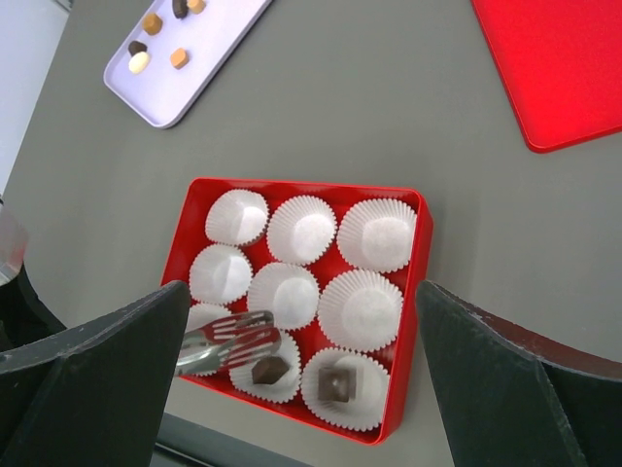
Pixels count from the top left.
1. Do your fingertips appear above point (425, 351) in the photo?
Yes.
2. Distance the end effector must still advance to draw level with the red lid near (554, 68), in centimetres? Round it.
Roughly 26 cm.
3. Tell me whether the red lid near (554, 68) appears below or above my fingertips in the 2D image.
In the 2D image, the red lid near (554, 68) is above the fingertips.
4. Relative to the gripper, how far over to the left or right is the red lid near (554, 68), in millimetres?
Just about 227 mm right.
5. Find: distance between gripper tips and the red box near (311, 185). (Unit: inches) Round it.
The red box near (311, 185) is 9 in away.
